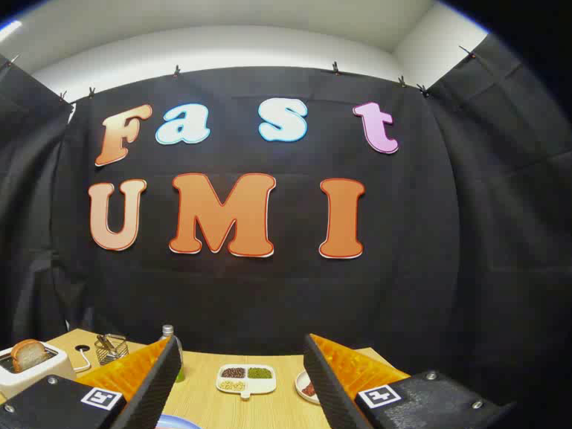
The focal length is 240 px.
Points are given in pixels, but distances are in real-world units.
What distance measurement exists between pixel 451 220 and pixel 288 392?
2.988 feet

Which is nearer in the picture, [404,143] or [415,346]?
[415,346]

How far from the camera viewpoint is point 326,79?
0.96 m

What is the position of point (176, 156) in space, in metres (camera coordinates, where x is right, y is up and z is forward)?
(-0.405, 0.266, 0.844)

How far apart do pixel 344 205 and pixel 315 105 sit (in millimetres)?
486

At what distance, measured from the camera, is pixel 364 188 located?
2.821 ft

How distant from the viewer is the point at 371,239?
828 mm

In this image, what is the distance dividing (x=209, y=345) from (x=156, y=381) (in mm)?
829

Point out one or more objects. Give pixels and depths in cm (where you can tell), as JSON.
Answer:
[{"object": "toaster", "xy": [18, 375]}, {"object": "worktop", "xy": [237, 420], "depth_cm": 31.8}]

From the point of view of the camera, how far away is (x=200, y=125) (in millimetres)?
872

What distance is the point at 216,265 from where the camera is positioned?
2.562 ft

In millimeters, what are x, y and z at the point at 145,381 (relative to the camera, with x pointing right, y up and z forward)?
(-56, -81, 66)

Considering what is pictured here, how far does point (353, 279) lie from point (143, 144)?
3.341ft

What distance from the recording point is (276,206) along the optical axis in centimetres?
82.1

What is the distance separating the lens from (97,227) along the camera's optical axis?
802mm

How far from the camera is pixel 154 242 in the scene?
2.587ft

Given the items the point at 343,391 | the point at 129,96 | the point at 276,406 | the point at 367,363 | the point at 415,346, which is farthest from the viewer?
the point at 129,96

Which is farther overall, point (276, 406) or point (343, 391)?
point (276, 406)
